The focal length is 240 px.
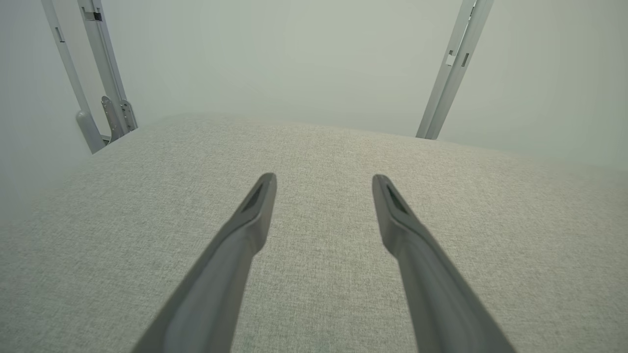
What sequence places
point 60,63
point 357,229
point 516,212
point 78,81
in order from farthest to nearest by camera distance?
point 78,81
point 60,63
point 516,212
point 357,229

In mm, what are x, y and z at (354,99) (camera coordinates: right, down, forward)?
(125, -208, 725)

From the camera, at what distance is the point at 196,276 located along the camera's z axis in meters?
0.062

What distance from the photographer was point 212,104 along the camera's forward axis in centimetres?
78.2

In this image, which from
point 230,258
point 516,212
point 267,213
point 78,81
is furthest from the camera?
point 78,81

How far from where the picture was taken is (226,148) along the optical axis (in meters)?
0.347

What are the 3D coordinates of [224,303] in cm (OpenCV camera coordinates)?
(-2.3, 3.5, 6.1)

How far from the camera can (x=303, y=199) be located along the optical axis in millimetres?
268

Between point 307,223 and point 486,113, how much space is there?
0.740 meters

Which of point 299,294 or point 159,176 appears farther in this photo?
point 159,176

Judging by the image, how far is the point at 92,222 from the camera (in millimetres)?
220

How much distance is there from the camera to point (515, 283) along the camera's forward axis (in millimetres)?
205

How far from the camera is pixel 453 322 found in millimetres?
53

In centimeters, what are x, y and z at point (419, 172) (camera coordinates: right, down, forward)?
(14.9, 0.6, 33.5)

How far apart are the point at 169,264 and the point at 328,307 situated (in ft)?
0.440

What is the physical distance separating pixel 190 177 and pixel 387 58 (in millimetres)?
598

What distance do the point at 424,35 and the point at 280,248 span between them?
66.2cm

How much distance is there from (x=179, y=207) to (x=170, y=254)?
57 millimetres

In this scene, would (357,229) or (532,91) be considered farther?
(532,91)

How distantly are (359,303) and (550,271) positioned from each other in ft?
0.637

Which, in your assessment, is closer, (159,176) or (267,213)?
(267,213)

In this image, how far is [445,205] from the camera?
0.279 meters

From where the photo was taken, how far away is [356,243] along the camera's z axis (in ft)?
0.740
